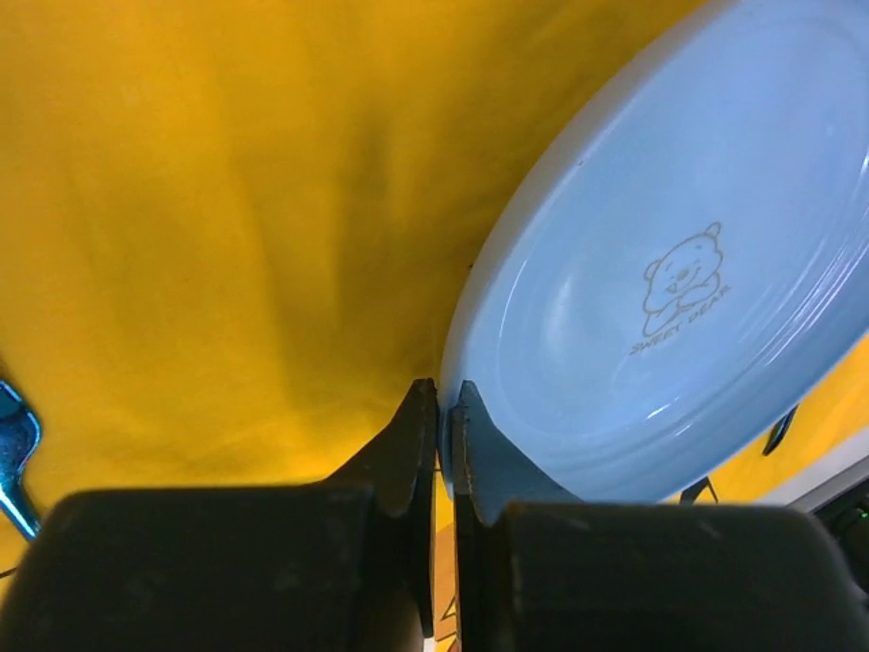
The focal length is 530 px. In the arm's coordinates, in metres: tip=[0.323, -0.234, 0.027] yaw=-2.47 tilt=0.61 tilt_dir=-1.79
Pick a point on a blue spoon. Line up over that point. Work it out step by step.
Blue spoon: at (19, 427)
Going straight down, the gripper lands at: (428, 376)
Gap right in the picture ~ -0.095 m
Gap up in the picture ~ 0.018 m (measured parallel to the ground, though from here the point appears below the landing spot)
Picture right, in the arm's axes = (cos(yaw), sin(yaw)) = (cos(-2.47), sin(-2.47)) = (-0.783, -0.622)
Picture up, in the arm's axes = (-sin(yaw), cos(yaw)) = (0.622, -0.783)
Move = gap right * picture right + gap up * picture up = -0.095 * (-0.783, -0.622) + 0.018 * (0.622, -0.783) = (0.086, 0.045) m
Goal = tip + move = (0.323, -0.234) + (0.086, 0.045) = (0.409, -0.189) m
Length of the move = sqrt(0.086**2 + 0.045**2) = 0.097 m
Lined up already (within 0.02 m)? 0.097 >= 0.02, so no
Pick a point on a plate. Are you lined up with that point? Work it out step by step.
Plate: at (668, 284)
Going straight down, the gripper lands at: (428, 376)
Gap right in the picture ~ 0.084 m
Gap up in the picture ~ 0.017 m
Picture right, in the arm's axes = (cos(yaw), sin(yaw)) = (cos(-2.47), sin(-2.47)) = (-0.783, -0.622)
Picture up, in the arm's axes = (-sin(yaw), cos(yaw)) = (0.622, -0.783)
Move = gap right * picture right + gap up * picture up = 0.084 * (-0.783, -0.622) + 0.017 * (0.622, -0.783) = (-0.055, -0.066) m
Goal = tip + move = (0.323, -0.234) + (-0.055, -0.066) = (0.268, -0.300) m
Length of the move = sqrt((-0.055)**2 + (-0.066)**2) = 0.086 m
Lined up (within 0.02 m)? 0.086 >= 0.02, so no
